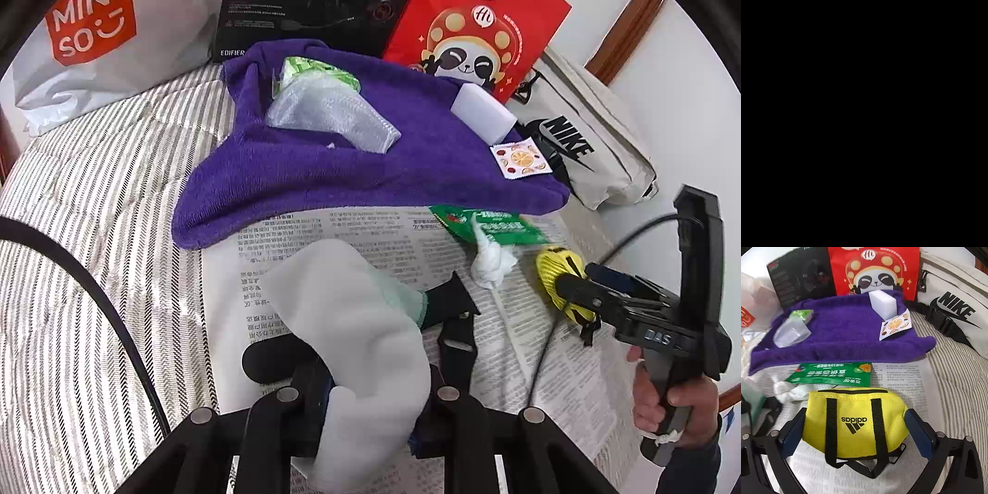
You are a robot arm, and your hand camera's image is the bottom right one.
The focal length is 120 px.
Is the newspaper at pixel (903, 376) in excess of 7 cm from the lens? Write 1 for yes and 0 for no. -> 1
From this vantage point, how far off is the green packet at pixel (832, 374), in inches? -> I'd estimate 6.1 in.
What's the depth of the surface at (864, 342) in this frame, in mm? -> Maybe 153 mm.
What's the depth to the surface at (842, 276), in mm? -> Maybe 236 mm.
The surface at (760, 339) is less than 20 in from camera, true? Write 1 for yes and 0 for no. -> 1
